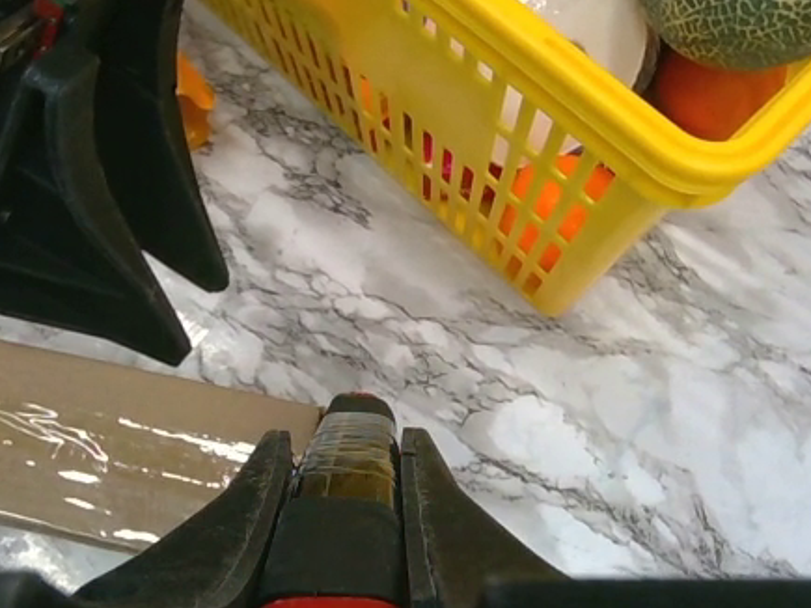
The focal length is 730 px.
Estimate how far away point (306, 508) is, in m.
0.107
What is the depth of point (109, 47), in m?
0.241
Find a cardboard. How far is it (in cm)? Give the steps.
Pixel: (75, 448)
Endpoints: (15, 524), (50, 353)
Size in the image = √((50 - 15)² + (524 - 353)²) = 175 px
Physical size ≈ 6.0 cm
Distance = focal length · physical size / size in the image = 730 · 6.0 / 175 = 25.0 cm
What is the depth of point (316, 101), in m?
0.489
